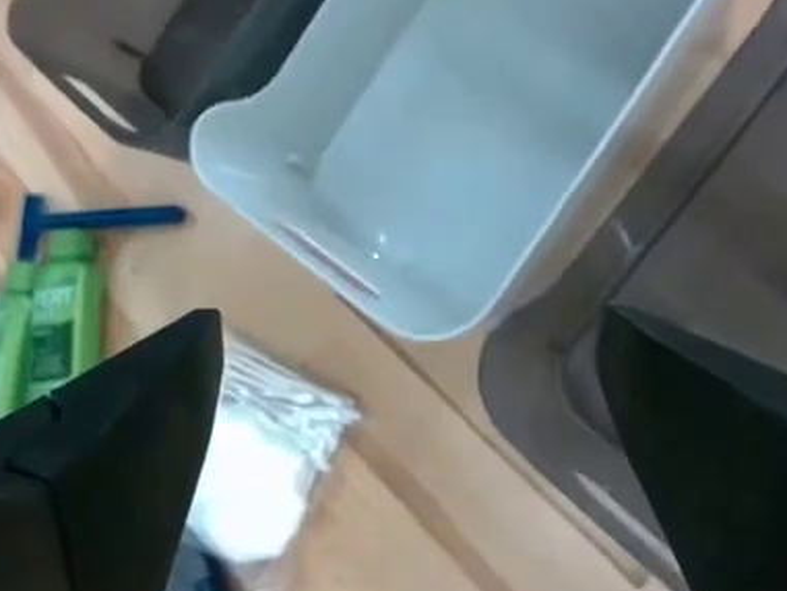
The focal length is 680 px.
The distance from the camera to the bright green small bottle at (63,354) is 339 mm.
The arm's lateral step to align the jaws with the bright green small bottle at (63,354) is 162 mm to the left.
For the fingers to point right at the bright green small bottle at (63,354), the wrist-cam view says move down.
